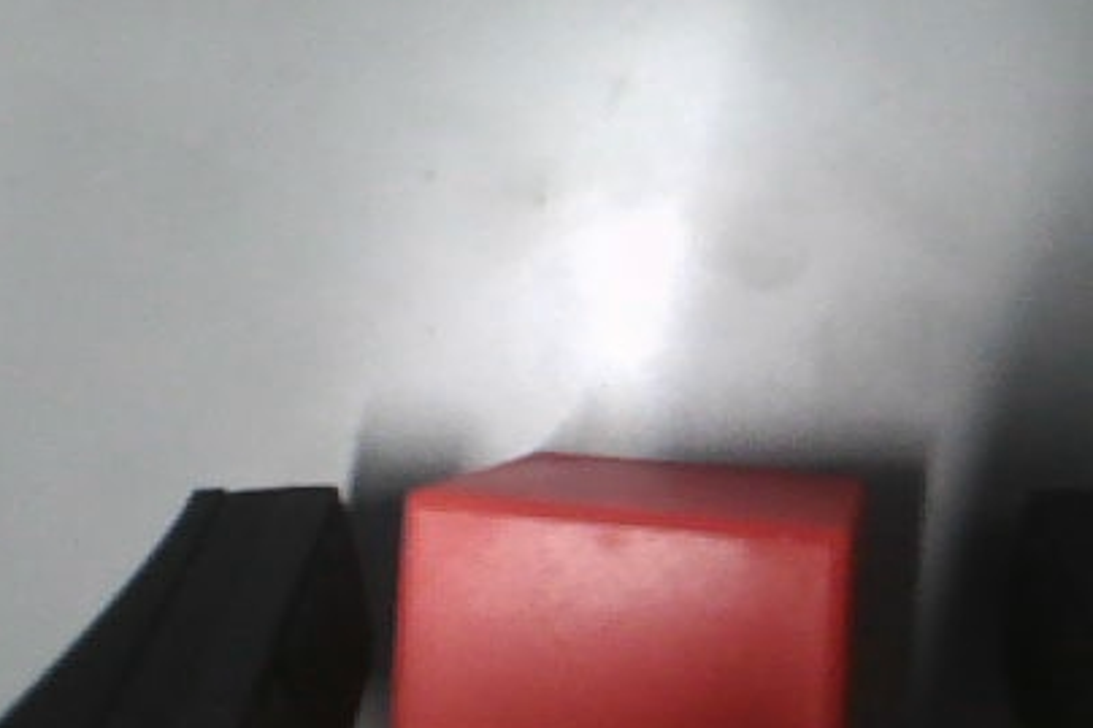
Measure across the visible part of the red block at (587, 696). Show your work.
Actual size ~ 3.4 cm
Edge pixels: (397, 687), (845, 710)
Size in the image = sqrt((845 - 397)**2 + (710 - 687)**2) = 449 px
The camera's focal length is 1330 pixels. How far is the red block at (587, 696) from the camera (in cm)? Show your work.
Depth = focal length * actual size / size in the image = 1330 * 3.4 / 449 = 10.1 cm
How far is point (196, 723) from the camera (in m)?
0.082
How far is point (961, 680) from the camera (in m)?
0.133
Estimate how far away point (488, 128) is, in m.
0.147
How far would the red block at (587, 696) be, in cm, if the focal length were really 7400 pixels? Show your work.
Depth = focal length * actual size / size in the image = 7400 * 3.4 / 449 = 56.0 cm
